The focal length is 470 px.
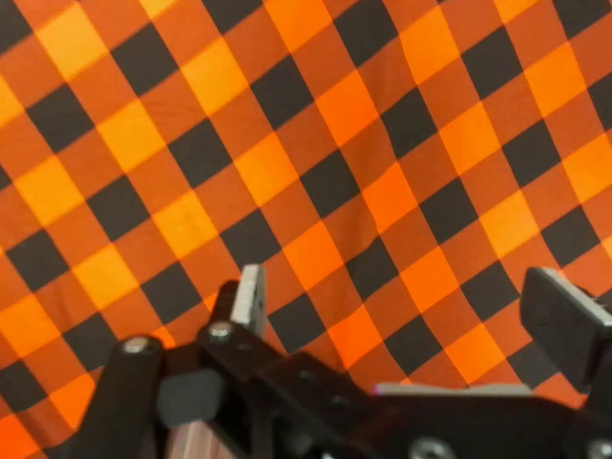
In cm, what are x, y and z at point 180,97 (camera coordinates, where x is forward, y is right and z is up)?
(36.3, -9.8, 10.2)

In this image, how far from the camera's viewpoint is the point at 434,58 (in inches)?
14.39

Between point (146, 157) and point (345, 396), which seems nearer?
point (345, 396)

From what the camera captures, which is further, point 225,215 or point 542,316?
point 225,215

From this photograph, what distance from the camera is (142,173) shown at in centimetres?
37.2

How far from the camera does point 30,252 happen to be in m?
0.380

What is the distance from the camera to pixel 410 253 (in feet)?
1.285

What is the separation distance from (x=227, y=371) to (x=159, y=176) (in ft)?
0.976

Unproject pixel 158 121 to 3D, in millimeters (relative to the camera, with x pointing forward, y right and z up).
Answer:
(366, -115, 85)

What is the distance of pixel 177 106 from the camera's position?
0.364m

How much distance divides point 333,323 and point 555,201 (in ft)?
0.692

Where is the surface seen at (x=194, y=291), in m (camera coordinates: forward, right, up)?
(0.391, -0.093, -0.052)

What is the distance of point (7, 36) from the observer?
1.149 ft

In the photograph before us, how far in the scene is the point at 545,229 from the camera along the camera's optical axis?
393mm

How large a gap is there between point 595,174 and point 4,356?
517 millimetres

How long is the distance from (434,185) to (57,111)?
0.303 meters

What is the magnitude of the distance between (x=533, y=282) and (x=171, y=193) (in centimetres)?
29.1

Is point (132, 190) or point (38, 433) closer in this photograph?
point (132, 190)

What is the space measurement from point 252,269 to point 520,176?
12.15 inches

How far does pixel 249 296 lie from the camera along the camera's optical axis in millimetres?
133

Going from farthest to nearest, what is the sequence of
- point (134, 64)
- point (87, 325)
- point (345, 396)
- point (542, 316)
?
point (87, 325) → point (134, 64) → point (542, 316) → point (345, 396)

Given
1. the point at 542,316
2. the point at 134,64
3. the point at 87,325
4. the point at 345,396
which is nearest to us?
the point at 345,396

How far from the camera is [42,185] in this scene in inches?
14.61
